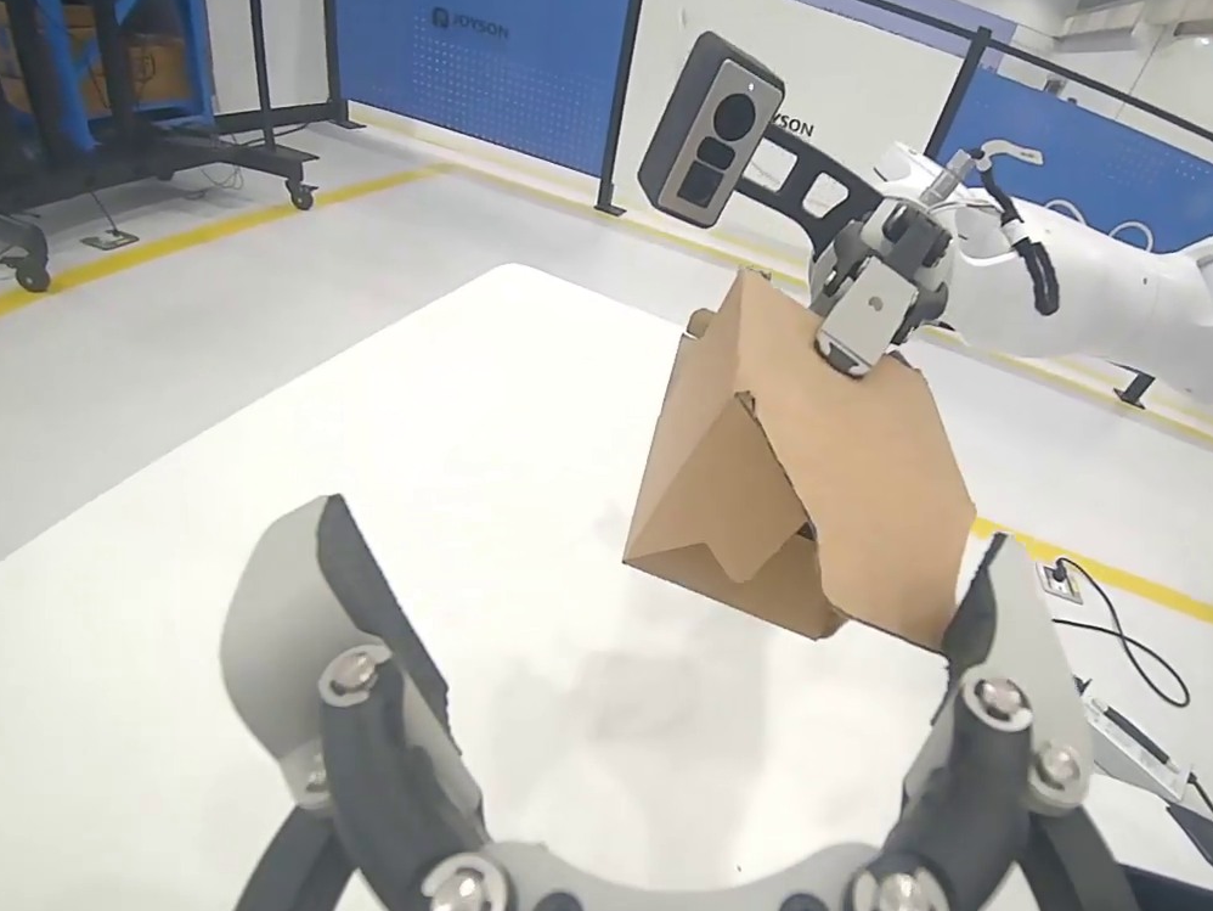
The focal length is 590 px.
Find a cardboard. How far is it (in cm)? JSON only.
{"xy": [802, 495], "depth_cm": 13.9}
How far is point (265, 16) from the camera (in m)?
2.378
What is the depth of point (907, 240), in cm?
20.5
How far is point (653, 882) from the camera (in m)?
0.267
